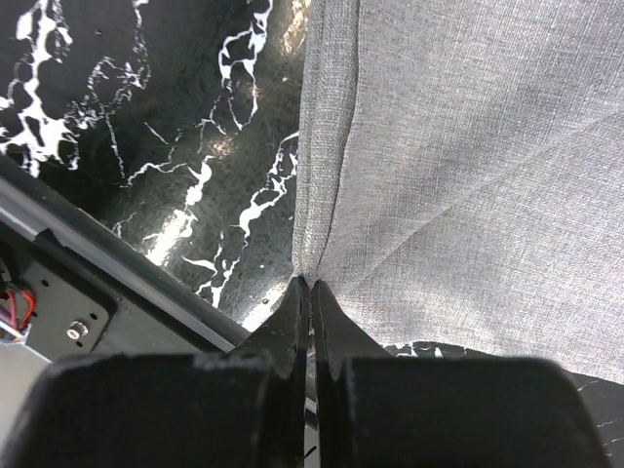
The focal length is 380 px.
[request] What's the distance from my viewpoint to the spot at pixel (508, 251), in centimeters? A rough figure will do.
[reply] 19
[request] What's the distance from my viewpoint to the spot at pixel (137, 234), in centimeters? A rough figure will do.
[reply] 24
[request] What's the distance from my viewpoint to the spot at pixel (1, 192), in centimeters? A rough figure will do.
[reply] 25
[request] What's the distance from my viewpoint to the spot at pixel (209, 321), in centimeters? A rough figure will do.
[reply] 26
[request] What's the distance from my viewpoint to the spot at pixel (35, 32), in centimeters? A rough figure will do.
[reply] 19
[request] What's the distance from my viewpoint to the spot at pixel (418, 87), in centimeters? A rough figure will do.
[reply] 16
